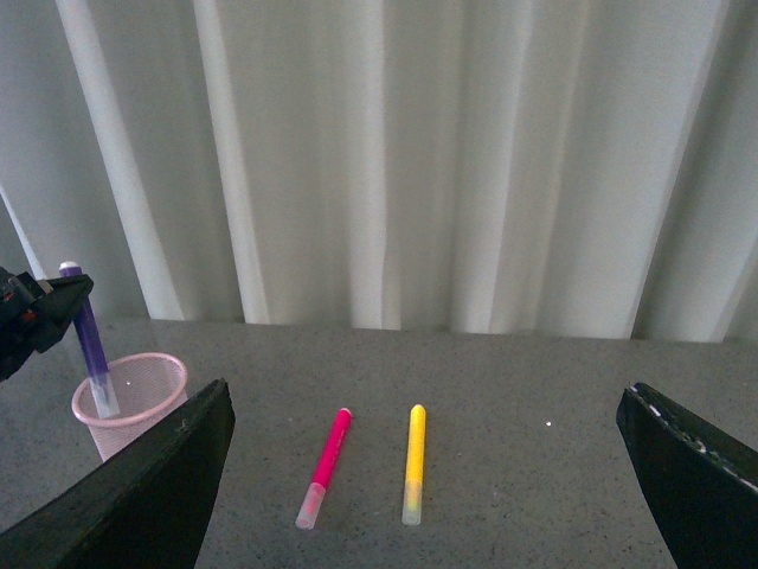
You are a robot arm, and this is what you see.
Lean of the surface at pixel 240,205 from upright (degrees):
4 deg
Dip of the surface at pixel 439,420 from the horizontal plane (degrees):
0 deg
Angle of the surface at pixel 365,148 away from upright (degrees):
2 deg
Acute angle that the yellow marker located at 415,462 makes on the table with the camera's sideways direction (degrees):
83 deg
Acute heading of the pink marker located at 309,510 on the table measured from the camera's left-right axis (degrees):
78 deg
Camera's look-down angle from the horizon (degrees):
28 deg
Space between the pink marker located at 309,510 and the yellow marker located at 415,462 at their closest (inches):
2.4 inches
